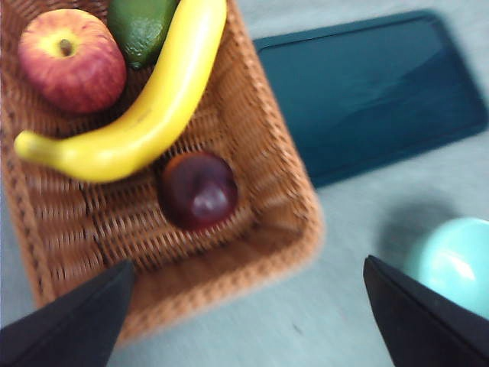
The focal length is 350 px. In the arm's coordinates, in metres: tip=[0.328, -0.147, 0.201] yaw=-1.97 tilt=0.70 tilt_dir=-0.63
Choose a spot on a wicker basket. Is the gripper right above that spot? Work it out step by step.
Wicker basket: pixel (77, 227)
Where the gripper would land: (220, 282)
Offset right in the picture ≈ -0.103 m
Offset up in the picture ≈ 0.041 m
Picture right, in the arm's axes = (cos(yaw), sin(yaw)) = (cos(-1.97), sin(-1.97)) = (-0.389, -0.921)
Picture up, in the arm's axes = (-sin(yaw), cos(yaw)) = (0.921, -0.389)
Move = offset right × picture right + offset up × picture up = -0.103 × (-0.389, -0.921) + 0.041 × (0.921, -0.389) = (0.078, 0.079) m
Target = tip + move = (0.328, -0.147) + (0.078, 0.079) = (0.406, -0.068) m
Distance to move = √(0.078² + 0.079²) = 0.111 m
Lined up (within 0.02 m)? 0.111 ≥ 0.02, so no
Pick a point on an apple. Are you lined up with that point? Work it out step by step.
Apple: pixel (72, 60)
Where the gripper would land: (220, 282)
Offset right in the picture ≈ -0.105 m
Offset up in the picture ≈ 0.143 m
Picture right, in the arm's axes = (cos(yaw), sin(yaw)) = (cos(-1.97), sin(-1.97)) = (-0.389, -0.921)
Picture up, in the arm's axes = (-sin(yaw), cos(yaw)) = (0.921, -0.389)
Move = offset right × picture right + offset up × picture up = -0.105 × (-0.389, -0.921) + 0.143 × (0.921, -0.389) = (0.173, 0.041) m
Target = tip + move = (0.328, -0.147) + (0.173, 0.041) = (0.501, -0.106) m
Distance to move = √(0.173² + 0.041²) = 0.178 m
Lined up (within 0.02 m)? 0.178 ≥ 0.02, so no
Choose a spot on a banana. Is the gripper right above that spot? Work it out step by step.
Banana: pixel (108, 153)
Where the gripper would land: (220, 282)
Offset right in the picture ≈ -0.080 m
Offset up in the picture ≈ 0.088 m
Picture right, in the arm's axes = (cos(yaw), sin(yaw)) = (cos(-1.97), sin(-1.97)) = (-0.389, -0.921)
Picture up, in the arm's axes = (-sin(yaw), cos(yaw)) = (0.921, -0.389)
Move = offset right × picture right + offset up × picture up = -0.080 × (-0.389, -0.921) + 0.088 × (0.921, -0.389) = (0.112, 0.039) m
Target = tip + move = (0.328, -0.147) + (0.112, 0.039) = (0.440, -0.108) m
Distance to move = √(0.112² + 0.039²) = 0.119 m
Lined up (within 0.02 m)? 0.119 ≥ 0.02, so no
